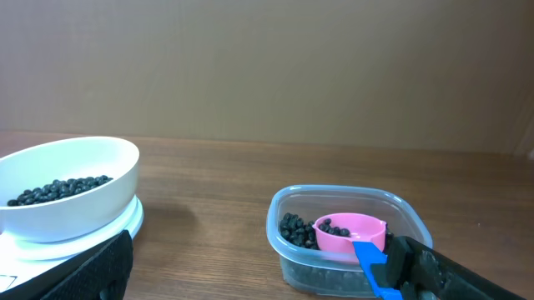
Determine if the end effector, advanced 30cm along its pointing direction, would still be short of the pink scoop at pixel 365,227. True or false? false
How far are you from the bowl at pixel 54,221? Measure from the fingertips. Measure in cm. 26.5
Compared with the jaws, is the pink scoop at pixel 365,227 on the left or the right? right
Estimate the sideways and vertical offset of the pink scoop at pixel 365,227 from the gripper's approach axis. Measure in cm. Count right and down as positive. 11.7, 14.2
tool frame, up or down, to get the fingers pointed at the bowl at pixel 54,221 down
